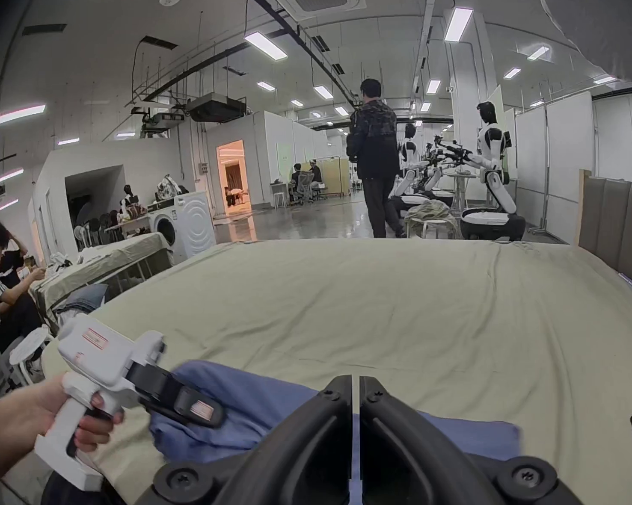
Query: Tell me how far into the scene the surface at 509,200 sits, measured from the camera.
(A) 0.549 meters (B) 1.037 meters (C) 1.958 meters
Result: C
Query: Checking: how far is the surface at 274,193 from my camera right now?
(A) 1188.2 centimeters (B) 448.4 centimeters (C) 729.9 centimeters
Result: C
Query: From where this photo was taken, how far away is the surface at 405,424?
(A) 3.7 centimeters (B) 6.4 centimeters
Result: B
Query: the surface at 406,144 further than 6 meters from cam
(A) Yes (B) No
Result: B
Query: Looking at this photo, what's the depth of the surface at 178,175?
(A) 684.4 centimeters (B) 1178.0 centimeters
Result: A
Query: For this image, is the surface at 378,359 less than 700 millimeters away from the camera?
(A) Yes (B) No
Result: A
